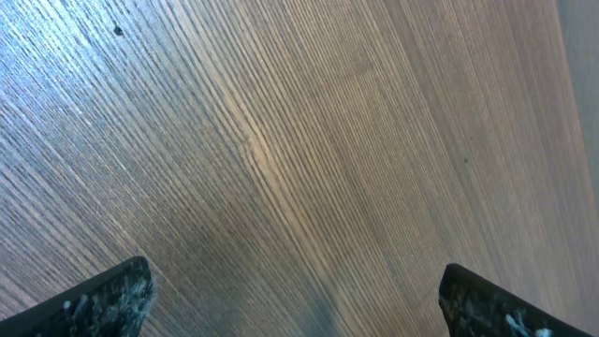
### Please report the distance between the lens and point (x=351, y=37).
approx. 17.8cm

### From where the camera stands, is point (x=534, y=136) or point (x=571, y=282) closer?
point (x=534, y=136)

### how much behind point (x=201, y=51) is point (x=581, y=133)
approx. 22.8cm

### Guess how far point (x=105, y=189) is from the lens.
approx. 11.7cm

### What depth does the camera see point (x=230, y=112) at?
approx. 14.2cm

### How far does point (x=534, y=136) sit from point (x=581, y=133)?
approx. 12.2cm

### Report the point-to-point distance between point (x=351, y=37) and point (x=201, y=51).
approx. 8.9cm

